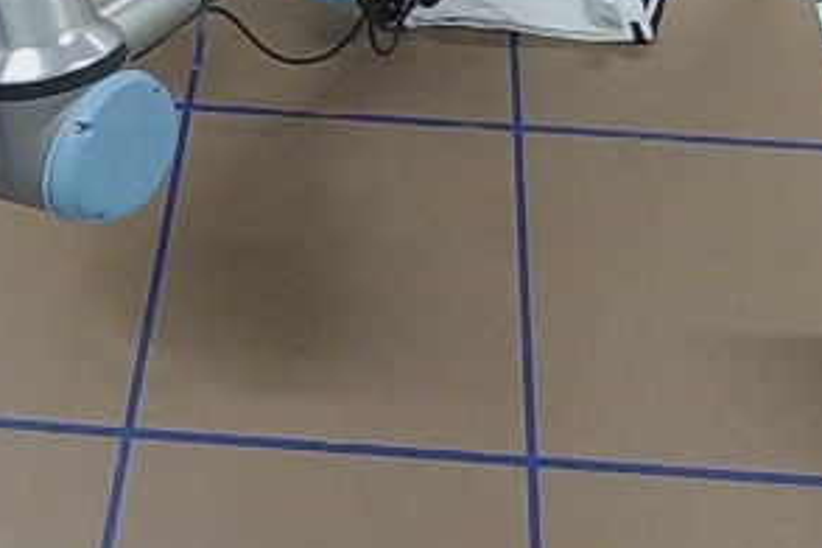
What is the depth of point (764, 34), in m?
1.33
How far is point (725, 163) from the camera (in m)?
1.22
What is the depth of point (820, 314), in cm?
110.2
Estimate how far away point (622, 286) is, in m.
1.12
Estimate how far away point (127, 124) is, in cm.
74.4
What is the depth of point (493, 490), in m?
0.99
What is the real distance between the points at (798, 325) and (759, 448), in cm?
15.2
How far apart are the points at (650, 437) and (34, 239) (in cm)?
68.4
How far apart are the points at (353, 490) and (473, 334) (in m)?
0.21
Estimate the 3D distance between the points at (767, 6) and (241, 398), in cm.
85.4
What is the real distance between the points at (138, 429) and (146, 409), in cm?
2.0
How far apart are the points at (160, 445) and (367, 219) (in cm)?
33.3
